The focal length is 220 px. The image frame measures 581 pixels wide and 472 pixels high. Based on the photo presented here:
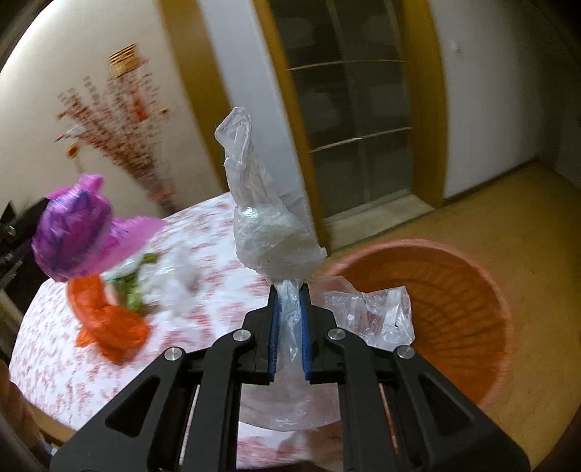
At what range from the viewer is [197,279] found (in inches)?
13.34

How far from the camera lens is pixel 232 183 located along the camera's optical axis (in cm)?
11.2

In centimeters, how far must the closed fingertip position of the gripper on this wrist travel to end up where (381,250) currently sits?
22.0

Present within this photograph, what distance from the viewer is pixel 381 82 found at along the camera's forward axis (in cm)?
107.7

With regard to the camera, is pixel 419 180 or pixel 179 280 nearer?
pixel 179 280

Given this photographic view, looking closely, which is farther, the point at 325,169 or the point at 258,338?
the point at 325,169

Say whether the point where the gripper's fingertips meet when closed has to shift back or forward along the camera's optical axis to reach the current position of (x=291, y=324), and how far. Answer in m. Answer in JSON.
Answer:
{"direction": "back", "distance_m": 0.030}

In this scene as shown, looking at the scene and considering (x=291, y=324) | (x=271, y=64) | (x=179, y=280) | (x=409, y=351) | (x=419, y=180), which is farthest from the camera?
(x=419, y=180)

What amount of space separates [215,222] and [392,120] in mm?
1365

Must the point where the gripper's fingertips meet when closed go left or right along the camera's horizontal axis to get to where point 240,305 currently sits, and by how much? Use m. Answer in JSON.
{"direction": "left", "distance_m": 0.066}

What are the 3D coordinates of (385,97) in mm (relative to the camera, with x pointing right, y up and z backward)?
(617, 887, -1142)

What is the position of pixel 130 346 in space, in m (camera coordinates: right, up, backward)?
(-0.234, -0.163, -0.238)

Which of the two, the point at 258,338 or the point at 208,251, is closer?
the point at 258,338

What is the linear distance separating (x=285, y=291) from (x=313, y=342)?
38 millimetres

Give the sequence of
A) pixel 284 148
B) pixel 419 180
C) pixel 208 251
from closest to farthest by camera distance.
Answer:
pixel 208 251
pixel 284 148
pixel 419 180

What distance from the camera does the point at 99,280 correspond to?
9.94 inches

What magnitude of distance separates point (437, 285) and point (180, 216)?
602 millimetres

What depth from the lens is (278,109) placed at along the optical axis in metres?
0.826

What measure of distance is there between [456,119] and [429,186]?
0.552 m

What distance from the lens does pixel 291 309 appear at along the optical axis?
10.3cm

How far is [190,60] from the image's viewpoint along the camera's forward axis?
0.603 m

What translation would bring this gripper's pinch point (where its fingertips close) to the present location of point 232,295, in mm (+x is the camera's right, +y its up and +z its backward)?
(-80, -46, -168)

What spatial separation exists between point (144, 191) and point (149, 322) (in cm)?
46.4

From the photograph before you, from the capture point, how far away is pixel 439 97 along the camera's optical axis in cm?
91.6

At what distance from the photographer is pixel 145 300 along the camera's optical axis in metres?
0.291

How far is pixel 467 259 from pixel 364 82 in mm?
1286

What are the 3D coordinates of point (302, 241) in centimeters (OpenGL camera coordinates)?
(0.7, -0.3, -11.5)
